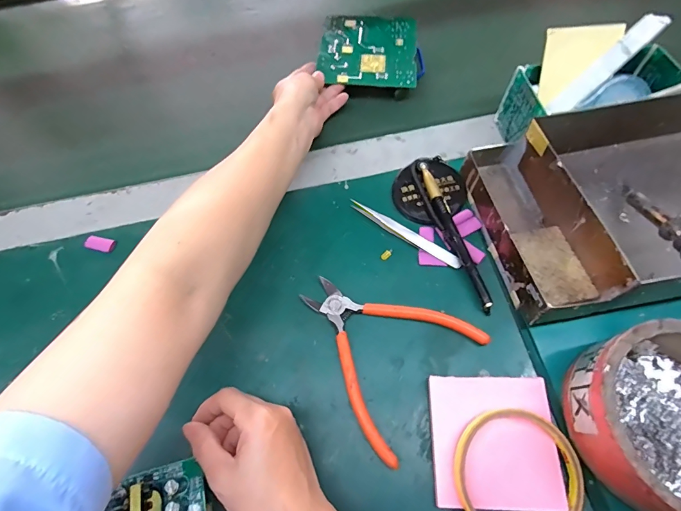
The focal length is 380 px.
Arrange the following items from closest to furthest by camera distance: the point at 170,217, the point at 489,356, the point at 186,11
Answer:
the point at 170,217, the point at 489,356, the point at 186,11

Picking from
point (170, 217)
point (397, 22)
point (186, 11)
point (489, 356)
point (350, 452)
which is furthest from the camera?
point (186, 11)

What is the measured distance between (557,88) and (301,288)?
31.1cm

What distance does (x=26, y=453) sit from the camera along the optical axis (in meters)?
0.157

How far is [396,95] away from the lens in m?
0.443

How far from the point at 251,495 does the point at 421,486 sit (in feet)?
0.398

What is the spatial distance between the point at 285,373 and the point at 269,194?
14.5cm

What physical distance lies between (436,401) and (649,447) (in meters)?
0.143

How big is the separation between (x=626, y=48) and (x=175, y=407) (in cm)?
50.3

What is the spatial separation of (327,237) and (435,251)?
0.330 ft

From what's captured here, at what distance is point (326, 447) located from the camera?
284mm

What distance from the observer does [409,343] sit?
1.038 ft

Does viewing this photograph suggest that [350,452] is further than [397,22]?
No

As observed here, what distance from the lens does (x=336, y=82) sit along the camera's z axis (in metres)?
0.431

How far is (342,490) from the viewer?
273mm

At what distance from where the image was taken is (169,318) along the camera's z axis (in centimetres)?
23.2

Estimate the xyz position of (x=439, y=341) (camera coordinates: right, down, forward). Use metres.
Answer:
(0.081, 0.071, 0.317)

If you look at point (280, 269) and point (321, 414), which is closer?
point (321, 414)

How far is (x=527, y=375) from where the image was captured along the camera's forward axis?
0.980ft

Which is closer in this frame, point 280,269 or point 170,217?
point 170,217

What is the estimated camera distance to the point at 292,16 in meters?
0.550

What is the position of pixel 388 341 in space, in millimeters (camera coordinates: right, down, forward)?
(40, 71, 317)

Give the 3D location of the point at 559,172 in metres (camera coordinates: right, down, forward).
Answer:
(0.175, -0.067, 0.312)
